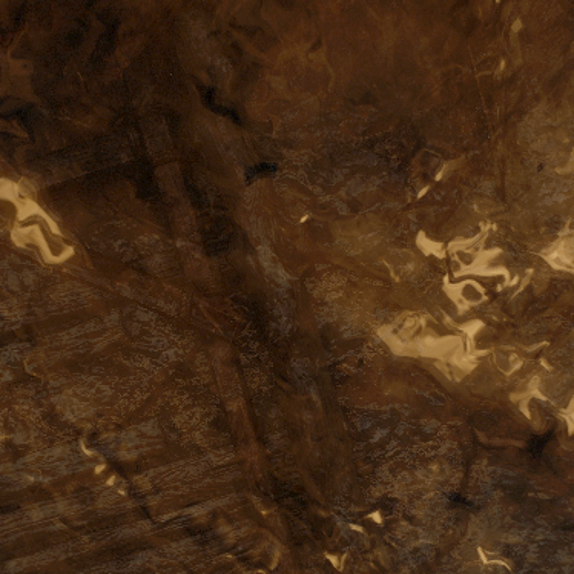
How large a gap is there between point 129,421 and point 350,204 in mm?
2172

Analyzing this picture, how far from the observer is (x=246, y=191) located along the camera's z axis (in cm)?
293

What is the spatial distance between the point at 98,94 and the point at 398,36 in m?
1.86

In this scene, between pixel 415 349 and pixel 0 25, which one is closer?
pixel 0 25

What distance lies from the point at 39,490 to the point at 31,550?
505 mm

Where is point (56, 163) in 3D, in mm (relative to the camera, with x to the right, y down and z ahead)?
(-1376, -715, 2909)

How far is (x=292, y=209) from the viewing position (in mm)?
3582

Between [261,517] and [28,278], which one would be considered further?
[28,278]

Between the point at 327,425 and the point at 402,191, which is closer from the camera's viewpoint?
the point at 327,425

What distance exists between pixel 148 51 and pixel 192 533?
10.1 ft

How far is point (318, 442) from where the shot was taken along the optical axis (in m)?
2.73

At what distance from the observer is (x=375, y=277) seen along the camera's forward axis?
365 centimetres

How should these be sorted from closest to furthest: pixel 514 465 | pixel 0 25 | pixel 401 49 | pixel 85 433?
pixel 0 25 → pixel 85 433 → pixel 401 49 → pixel 514 465

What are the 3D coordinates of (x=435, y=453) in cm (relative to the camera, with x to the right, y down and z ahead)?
(114, 131, 380)

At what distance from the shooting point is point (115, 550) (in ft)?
9.28

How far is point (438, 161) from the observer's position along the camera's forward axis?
11.6 ft

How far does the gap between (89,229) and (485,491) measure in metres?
3.67

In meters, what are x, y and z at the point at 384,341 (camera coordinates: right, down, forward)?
(0.70, 0.42, 3.68)

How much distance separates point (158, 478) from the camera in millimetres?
2903

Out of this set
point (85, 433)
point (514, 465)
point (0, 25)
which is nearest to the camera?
point (0, 25)

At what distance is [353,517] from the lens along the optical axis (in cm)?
272

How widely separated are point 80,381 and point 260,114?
7.33ft

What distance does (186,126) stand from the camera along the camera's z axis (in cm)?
330
